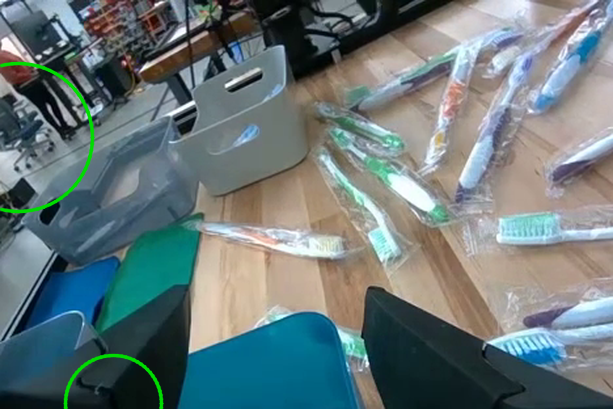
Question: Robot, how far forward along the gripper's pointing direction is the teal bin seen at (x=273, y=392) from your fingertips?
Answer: 85 mm

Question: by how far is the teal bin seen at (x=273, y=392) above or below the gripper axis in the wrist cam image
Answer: down: 95 mm

